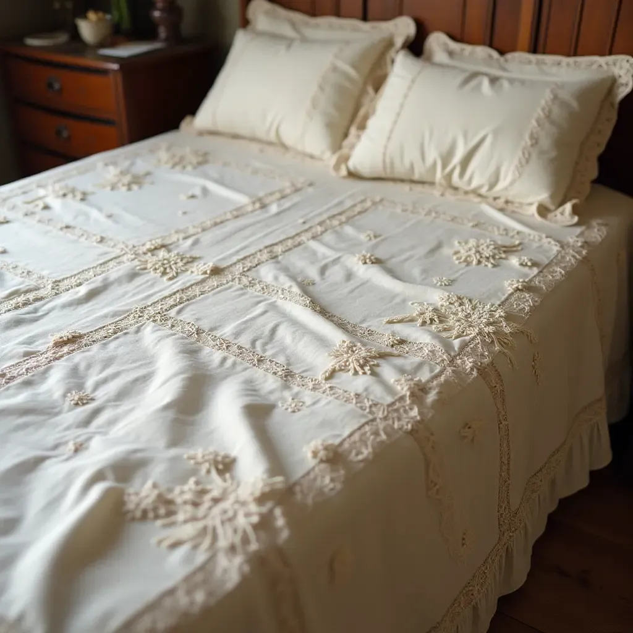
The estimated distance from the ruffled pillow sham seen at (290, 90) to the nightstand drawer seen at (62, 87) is 0.9 m.
